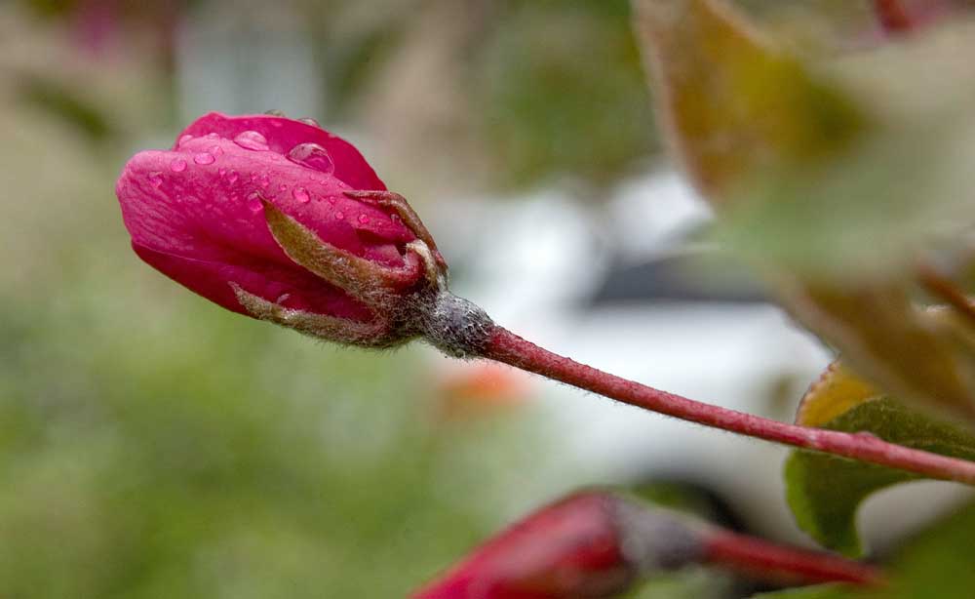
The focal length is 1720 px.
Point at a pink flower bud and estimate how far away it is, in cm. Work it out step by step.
Location: (283, 227)
Endpoints: (125, 166), (435, 292)
Span in the image = √((435 - 125)² + (292 - 166)²) = 335 px
Actual span ≈ 1.5 cm
Depth = focal length · actual span / span in the image = 1720 · 1.5 / 335 = 7.7 cm
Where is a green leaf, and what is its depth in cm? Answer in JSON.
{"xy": [833, 395], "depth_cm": 8.2}
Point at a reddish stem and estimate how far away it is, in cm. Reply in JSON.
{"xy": [784, 561], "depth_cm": 9.1}
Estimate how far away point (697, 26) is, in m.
0.065
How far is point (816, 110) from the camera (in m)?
0.055
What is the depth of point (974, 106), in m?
0.055
